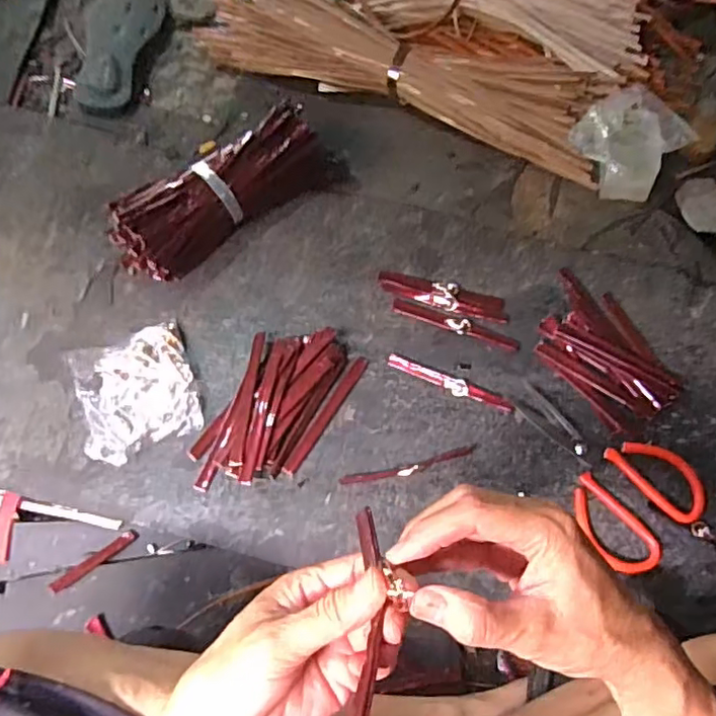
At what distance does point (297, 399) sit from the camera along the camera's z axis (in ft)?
2.12

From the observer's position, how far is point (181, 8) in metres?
0.97

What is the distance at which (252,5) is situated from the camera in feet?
2.95

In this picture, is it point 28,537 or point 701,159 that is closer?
point 28,537

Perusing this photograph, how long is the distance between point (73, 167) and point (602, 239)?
0.62 m

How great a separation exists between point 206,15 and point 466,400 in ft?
2.23

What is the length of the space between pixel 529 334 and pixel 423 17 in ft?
1.48

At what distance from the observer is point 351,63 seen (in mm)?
844

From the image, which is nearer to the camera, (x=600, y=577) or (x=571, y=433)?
(x=600, y=577)

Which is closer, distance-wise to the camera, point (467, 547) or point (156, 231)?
point (467, 547)

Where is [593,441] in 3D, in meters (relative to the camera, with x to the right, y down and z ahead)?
(0.244, 0.086, 0.595)

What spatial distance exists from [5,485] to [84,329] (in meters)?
0.18

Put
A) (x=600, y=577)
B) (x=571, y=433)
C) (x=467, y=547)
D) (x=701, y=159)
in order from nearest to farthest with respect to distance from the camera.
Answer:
1. (x=600, y=577)
2. (x=467, y=547)
3. (x=571, y=433)
4. (x=701, y=159)

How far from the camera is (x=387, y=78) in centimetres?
83.2

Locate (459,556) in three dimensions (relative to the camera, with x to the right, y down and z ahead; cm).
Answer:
(5.8, 11.2, 32.7)

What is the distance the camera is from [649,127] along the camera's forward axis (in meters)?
0.73

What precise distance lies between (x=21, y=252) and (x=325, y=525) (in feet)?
1.49

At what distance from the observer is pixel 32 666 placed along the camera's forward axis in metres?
0.41

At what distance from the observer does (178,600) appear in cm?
59.0

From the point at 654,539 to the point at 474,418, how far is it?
217 millimetres

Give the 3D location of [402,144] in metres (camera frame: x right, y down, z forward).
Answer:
(0.065, -0.257, 0.814)

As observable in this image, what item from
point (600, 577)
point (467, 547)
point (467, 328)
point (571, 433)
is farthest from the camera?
point (467, 328)

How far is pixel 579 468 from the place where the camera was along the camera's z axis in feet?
1.92
